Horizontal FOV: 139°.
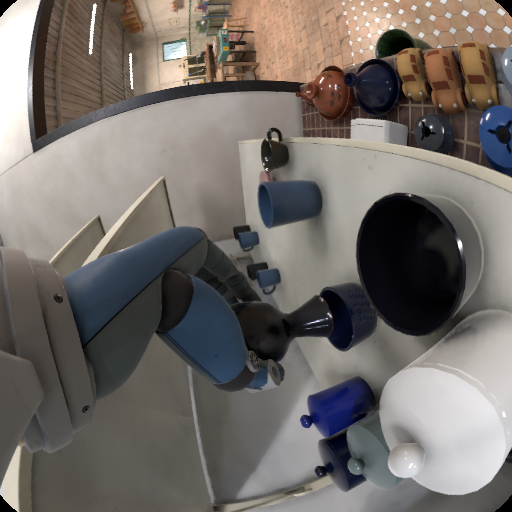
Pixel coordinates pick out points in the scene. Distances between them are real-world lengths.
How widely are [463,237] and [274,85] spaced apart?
4.597 ft

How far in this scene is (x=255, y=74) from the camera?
3.006 m

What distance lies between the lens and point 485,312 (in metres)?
0.100

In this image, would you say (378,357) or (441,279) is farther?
(378,357)

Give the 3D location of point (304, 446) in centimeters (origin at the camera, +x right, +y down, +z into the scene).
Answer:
(13.0, 51.0, 39.2)

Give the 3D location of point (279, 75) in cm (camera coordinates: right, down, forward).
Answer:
(33.9, -260.3, 225.1)

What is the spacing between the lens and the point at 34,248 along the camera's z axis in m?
1.000

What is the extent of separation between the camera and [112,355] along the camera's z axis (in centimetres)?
6.2

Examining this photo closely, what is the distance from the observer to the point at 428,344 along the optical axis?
177 mm

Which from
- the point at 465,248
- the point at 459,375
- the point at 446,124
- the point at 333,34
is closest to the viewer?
the point at 459,375

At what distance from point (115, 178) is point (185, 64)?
253.73 inches

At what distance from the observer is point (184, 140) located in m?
1.070

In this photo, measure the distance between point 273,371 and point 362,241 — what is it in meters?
0.158

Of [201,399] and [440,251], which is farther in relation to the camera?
[201,399]

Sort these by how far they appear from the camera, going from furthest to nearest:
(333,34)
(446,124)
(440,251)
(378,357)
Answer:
(333,34) → (446,124) → (378,357) → (440,251)

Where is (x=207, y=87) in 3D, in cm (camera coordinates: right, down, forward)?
(-28.3, -98.3, 93.5)

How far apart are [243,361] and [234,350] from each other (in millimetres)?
15

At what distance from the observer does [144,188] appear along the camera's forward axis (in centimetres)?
113.6

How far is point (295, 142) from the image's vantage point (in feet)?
1.326

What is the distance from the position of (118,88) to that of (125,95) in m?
0.449

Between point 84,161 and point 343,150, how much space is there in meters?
1.426

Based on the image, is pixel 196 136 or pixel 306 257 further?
pixel 196 136

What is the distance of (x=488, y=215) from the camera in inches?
3.75
